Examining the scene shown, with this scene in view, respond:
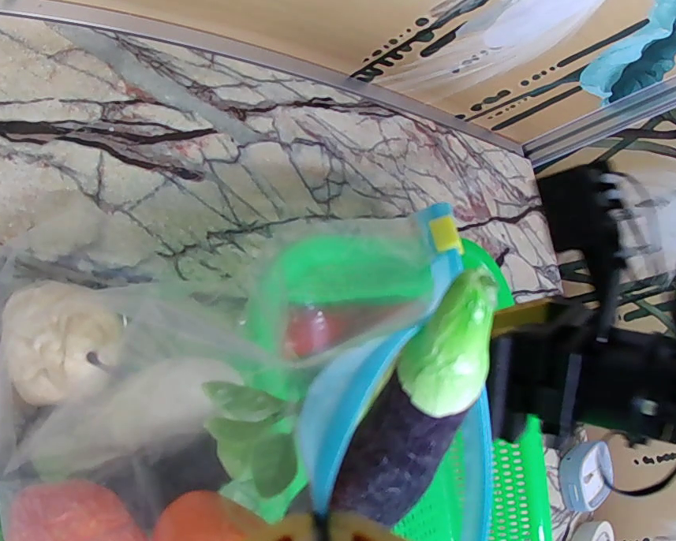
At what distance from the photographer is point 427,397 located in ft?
0.39

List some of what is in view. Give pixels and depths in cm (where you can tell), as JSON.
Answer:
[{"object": "dark purple eggplant", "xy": [399, 438], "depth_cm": 11.9}, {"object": "pale bulb", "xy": [61, 343], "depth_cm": 23.4}, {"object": "light-blue zipper", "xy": [345, 391]}]

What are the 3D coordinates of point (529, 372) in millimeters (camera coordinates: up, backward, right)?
(-51, -251, 97)

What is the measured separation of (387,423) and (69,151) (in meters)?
0.30

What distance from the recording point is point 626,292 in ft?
2.40

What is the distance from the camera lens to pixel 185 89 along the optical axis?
0.40m

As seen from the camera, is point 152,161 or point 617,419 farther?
point 152,161

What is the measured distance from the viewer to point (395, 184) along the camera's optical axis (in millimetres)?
541

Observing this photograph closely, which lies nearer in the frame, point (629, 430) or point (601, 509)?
point (629, 430)

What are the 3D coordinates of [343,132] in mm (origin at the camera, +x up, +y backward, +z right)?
(136, -508, 6)

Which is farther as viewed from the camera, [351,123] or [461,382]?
[351,123]

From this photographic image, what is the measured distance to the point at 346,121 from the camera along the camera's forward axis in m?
0.52

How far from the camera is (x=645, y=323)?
70.6 cm

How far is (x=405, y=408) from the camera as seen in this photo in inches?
4.67

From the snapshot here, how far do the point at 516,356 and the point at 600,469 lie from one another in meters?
0.53

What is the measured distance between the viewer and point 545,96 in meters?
0.68

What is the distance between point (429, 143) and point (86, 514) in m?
0.54

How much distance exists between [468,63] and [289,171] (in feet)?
0.93
